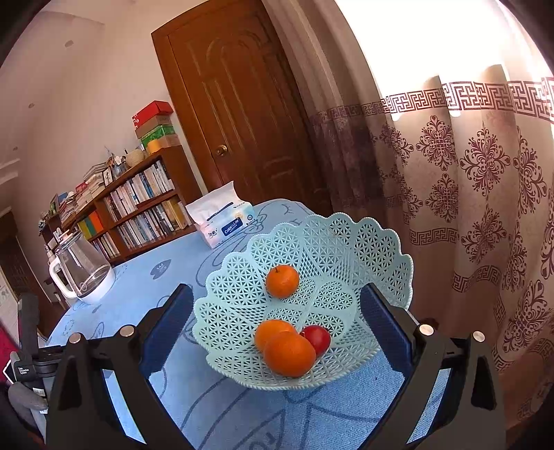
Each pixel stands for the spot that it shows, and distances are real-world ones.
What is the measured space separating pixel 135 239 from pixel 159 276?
1308 millimetres

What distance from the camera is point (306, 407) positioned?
0.121m

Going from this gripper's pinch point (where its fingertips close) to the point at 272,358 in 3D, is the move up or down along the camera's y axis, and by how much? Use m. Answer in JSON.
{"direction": "down", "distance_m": 0.056}

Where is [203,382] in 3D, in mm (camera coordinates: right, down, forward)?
(-73, 160, 167)

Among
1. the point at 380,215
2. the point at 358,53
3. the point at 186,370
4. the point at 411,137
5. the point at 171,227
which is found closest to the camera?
the point at 186,370

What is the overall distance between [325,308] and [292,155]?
1.194 metres

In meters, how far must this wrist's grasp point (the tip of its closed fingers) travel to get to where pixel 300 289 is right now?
0.127

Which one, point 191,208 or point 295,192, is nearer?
point 191,208

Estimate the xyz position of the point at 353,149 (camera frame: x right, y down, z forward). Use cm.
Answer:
(32.6, -32.2, 79.7)

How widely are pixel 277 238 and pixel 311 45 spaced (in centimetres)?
84.7

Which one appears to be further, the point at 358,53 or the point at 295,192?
the point at 295,192

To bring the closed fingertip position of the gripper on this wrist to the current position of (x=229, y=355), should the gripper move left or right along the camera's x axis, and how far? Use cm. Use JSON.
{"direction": "left", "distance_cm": 4.2}

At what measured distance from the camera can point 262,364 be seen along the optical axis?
15.9 cm

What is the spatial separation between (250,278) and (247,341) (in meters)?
0.091

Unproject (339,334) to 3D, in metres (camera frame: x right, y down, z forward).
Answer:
(0.062, 0.102, 0.178)

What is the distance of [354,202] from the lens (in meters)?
0.925

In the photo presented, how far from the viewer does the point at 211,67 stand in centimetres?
104.6

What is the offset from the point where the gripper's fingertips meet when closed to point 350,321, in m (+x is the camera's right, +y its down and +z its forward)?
(0.072, 0.056, 0.054)

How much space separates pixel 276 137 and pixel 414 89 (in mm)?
962

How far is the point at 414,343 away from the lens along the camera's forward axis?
0.058 meters

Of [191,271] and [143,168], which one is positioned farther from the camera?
[143,168]

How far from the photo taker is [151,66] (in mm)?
1000

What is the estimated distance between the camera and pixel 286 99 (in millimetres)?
1131

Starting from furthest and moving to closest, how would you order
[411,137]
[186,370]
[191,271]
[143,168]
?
[143,168]
[411,137]
[191,271]
[186,370]

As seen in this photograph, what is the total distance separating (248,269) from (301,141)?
1.143 metres

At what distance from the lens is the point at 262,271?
0.902 feet

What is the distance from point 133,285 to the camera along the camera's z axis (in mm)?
414
